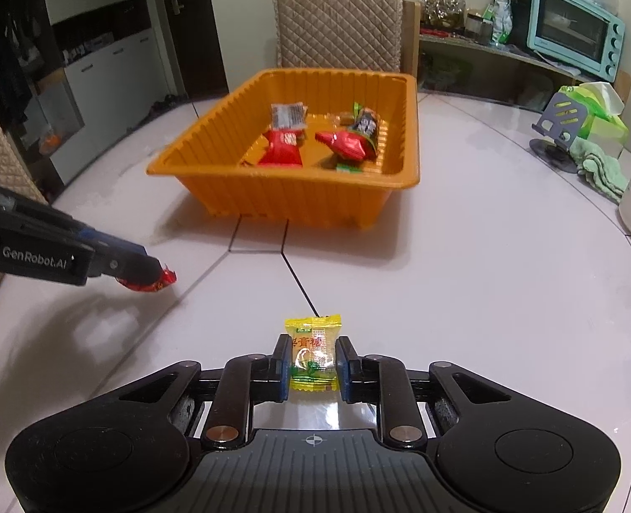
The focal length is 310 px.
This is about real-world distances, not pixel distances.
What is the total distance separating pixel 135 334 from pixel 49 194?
7.177ft

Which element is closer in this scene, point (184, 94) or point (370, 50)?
point (370, 50)

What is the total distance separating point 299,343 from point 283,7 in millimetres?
1104

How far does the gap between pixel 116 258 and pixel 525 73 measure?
1.452 m

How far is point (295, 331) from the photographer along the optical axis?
150 millimetres

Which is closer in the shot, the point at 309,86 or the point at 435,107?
the point at 309,86

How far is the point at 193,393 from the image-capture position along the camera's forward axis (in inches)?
3.06

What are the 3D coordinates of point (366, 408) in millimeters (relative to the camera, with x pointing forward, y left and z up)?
(164, -30, -87)

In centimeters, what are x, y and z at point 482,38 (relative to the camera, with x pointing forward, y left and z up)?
(69.5, -51.6, 68.5)

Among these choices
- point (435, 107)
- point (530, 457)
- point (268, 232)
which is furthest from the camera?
point (435, 107)

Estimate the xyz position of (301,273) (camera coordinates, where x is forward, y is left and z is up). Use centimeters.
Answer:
(23.1, 1.1, -1.3)

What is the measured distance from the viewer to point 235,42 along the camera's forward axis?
3.596ft

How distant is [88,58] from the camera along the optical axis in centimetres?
146.1

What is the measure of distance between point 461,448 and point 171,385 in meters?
0.072

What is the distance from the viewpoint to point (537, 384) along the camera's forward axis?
0.512ft

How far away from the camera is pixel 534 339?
7.00 inches

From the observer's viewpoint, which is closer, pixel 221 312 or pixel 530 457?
pixel 530 457

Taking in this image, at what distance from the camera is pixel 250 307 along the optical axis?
0.215 meters

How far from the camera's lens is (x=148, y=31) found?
1.994 metres

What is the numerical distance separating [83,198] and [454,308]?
457mm

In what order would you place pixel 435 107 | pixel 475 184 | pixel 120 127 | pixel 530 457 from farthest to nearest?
pixel 120 127 → pixel 435 107 → pixel 475 184 → pixel 530 457

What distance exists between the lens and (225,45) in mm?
1102

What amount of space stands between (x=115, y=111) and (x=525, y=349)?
272.8cm
